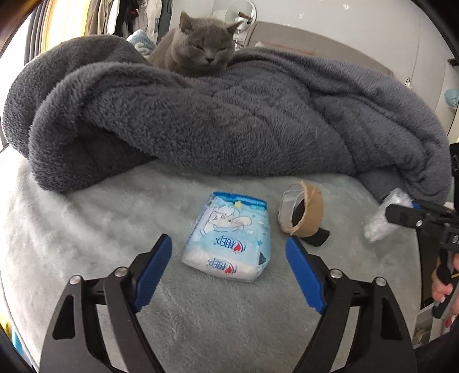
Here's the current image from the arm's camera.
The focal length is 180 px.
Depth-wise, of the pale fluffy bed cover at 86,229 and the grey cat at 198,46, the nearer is the pale fluffy bed cover.
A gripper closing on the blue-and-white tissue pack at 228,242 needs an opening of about 5.8 centimetres.
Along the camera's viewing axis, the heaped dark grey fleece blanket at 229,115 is 17.3 centimetres out.
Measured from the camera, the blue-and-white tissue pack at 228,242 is 11.8 centimetres away.
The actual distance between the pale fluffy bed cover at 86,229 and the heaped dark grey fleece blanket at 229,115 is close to 17.5 centimetres.
